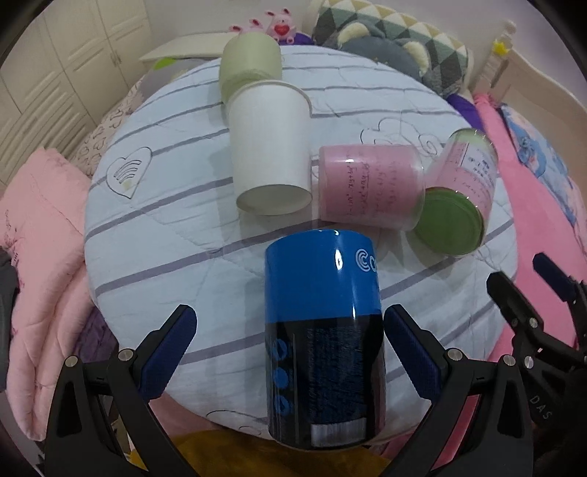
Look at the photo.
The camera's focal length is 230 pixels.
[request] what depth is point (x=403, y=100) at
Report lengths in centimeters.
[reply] 25.6 cm.
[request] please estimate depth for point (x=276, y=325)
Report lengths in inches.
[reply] 3.9 in.
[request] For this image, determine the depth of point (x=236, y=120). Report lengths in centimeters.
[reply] 14.8 cm.
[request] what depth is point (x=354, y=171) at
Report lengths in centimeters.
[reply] 13.3 cm.
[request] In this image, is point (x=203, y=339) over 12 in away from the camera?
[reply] Nope.
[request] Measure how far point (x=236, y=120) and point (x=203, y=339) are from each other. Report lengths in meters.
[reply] 0.159 m.
